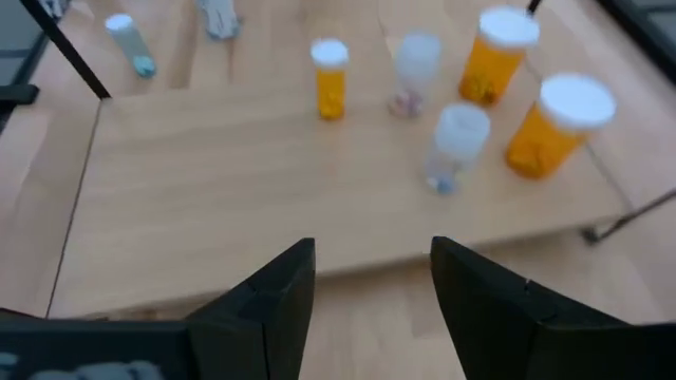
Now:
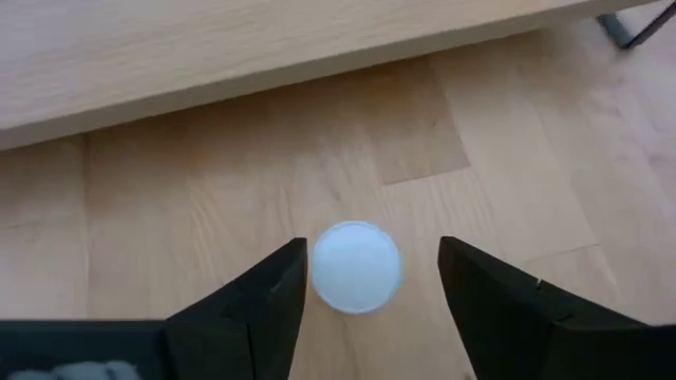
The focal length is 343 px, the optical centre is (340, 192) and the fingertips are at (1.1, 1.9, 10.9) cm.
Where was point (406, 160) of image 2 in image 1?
[433, 321]
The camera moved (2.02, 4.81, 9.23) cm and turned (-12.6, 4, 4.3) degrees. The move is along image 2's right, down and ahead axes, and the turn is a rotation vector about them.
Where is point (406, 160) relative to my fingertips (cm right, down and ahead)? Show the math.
In image 1: (433, 321)
Lens distortion: small
Without the rotation = (433, 321) rotated by (12.6, -4, -4.3) degrees = (410, 233)
Disparity in y = 233 - 160 = 73 px
Pixels from centre = 233 - 192 = 41 px
Depth = (focal length * move down - pixels from centre * move ahead) / disparity = (343 * 4.81 - 41 * 9.23) / 73 = (1649.83 - 378.43) / 73 = 1271.4 / 73 = 17.4 cm
Right of the camera = (x - centre x) * depth / focal length = (406 - 340) * 17.4 / 343 = 3.3 cm
Down from the camera = (y - centre y) * depth / focal length = (160 - 192) * 17.4 / 343 = -1.6 cm
From the fingertips = (right, down, depth) - fingertips = (3.3, -1.6, 17.4) - (1.1, 1.9, 10.9) = (2.2, -3.5, 6.5) cm
Would the fingertips close on that exact spot? no
